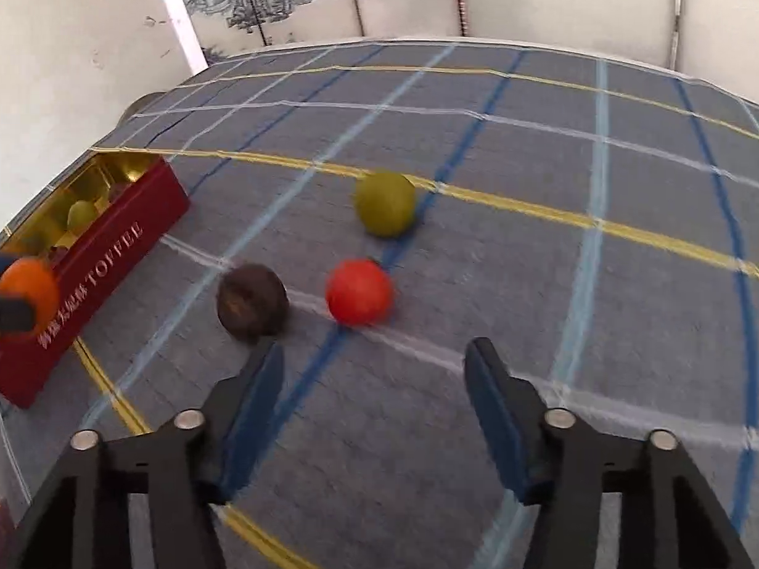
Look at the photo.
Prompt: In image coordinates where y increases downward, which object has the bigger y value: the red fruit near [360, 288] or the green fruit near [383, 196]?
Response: the red fruit

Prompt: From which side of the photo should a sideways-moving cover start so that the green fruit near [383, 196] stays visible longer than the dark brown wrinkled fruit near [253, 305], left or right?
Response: left

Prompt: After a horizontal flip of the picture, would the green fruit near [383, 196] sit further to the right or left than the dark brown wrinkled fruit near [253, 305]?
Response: left

